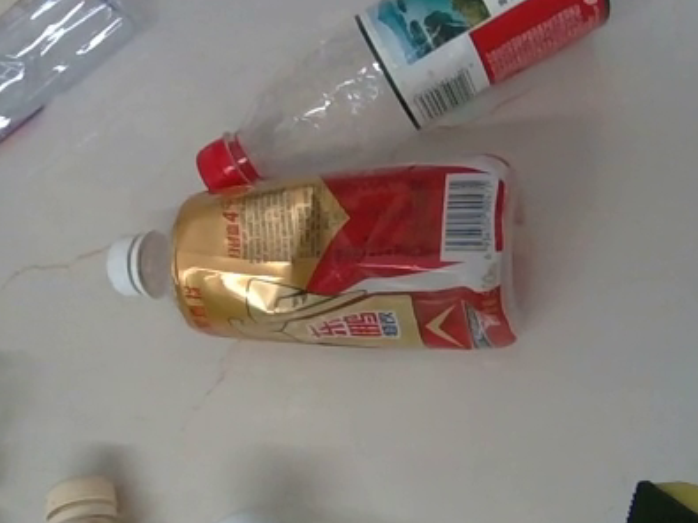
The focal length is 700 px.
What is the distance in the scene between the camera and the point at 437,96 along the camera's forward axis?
30.4 cm

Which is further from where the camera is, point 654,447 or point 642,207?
point 642,207

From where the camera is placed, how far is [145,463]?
32.5 centimetres

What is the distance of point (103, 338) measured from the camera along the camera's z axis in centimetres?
35.8

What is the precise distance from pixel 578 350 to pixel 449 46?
0.13 m

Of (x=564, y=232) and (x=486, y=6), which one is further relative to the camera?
(x=564, y=232)

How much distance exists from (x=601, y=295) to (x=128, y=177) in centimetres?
25.9

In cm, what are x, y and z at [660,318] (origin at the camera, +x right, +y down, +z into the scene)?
(11.9, 2.2, 28.0)

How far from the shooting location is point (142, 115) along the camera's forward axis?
40.7cm

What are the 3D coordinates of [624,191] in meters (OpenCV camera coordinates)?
(0.115, -0.029, 0.303)

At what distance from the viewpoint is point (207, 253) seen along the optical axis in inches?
11.13

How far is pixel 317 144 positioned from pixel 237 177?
0.138 ft

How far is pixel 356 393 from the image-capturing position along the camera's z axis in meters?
0.31

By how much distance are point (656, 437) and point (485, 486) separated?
65 mm

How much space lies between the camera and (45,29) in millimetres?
404

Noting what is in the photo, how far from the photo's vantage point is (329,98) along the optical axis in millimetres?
303

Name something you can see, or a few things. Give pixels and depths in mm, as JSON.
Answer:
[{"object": "plastic bottles", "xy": [9, 68], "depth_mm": 407}]

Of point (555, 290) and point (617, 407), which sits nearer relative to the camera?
point (617, 407)
